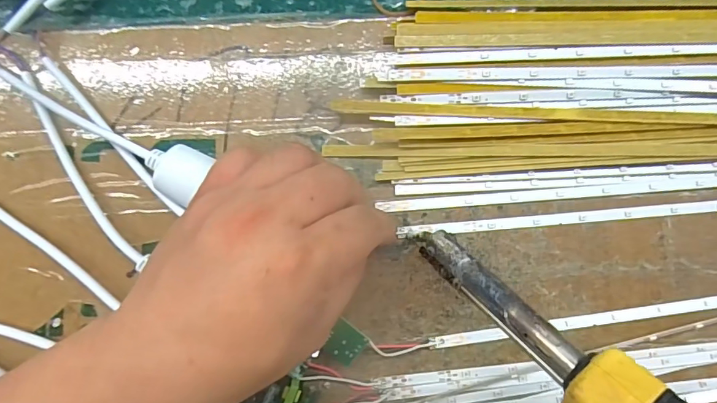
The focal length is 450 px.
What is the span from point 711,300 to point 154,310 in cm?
27.5

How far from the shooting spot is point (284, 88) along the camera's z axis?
0.852ft

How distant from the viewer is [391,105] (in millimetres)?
243

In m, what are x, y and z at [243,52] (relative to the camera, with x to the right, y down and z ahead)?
(-0.066, -0.086, 0.260)

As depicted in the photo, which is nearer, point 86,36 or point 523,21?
point 523,21

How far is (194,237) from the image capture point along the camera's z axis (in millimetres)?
180

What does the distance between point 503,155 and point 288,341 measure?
0.147 m

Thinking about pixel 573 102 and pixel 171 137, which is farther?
pixel 171 137

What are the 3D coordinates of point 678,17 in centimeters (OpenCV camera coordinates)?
(17.1, -9.9, 22.8)

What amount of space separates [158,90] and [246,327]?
162 mm

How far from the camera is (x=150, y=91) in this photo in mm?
264

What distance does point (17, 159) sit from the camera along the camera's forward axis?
268 mm

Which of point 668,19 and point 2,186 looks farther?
point 2,186

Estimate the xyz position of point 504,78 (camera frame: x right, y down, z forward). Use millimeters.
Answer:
(79, -66, 234)

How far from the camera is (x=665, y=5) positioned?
0.782 feet

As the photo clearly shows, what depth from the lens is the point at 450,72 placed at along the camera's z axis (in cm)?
23.6

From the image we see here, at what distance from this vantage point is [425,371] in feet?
0.822

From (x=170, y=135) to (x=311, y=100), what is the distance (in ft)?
0.272

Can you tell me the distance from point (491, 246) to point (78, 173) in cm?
23.5

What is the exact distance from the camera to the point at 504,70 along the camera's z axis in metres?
0.233

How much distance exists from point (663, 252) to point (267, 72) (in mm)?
244
